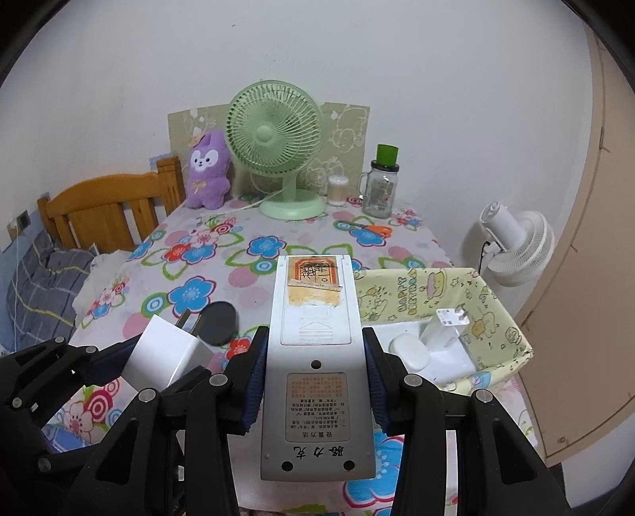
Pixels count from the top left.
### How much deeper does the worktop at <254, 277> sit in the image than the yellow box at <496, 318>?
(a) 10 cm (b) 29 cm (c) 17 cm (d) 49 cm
c

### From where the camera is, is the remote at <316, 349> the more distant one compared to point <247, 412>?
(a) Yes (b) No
a

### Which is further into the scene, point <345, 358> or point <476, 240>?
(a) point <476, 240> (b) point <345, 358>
a

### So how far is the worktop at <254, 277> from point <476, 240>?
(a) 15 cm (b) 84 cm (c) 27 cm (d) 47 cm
b

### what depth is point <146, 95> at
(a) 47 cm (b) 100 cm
a

